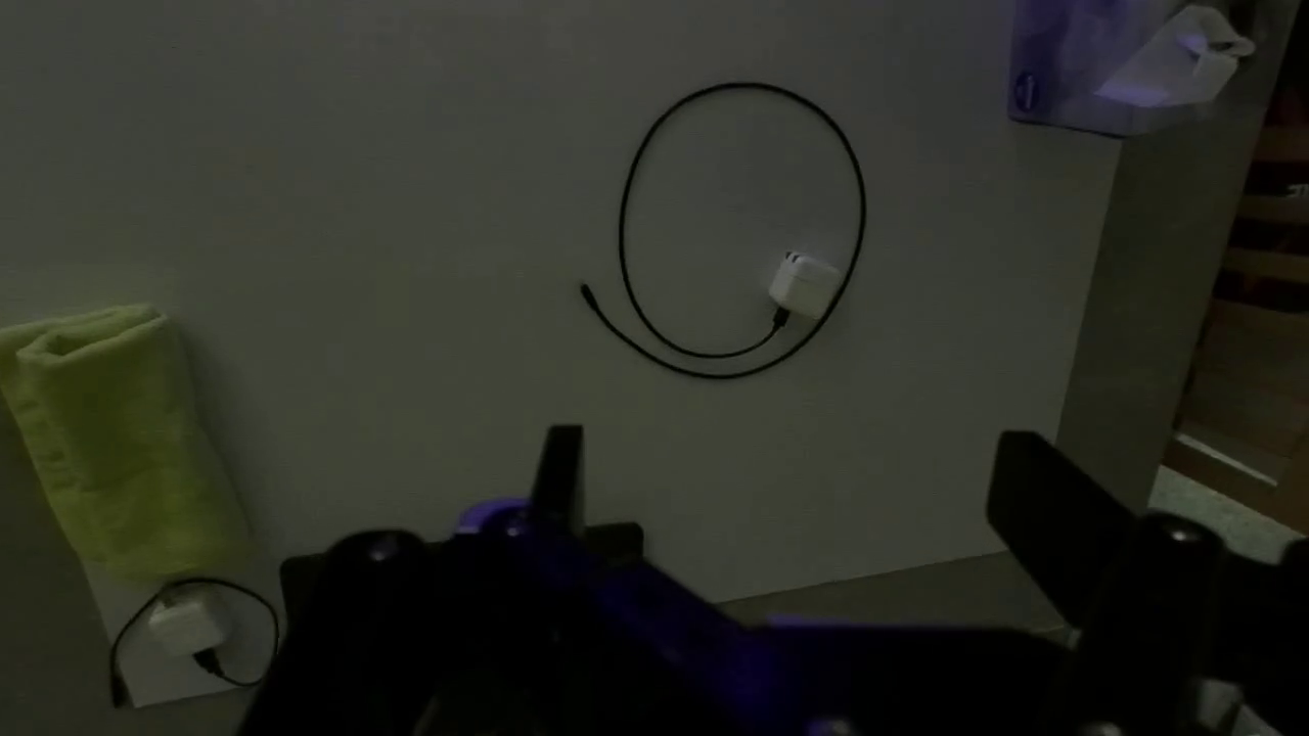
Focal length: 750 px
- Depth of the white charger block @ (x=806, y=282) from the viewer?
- 62.9cm
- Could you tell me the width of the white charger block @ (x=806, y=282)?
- 5.2cm
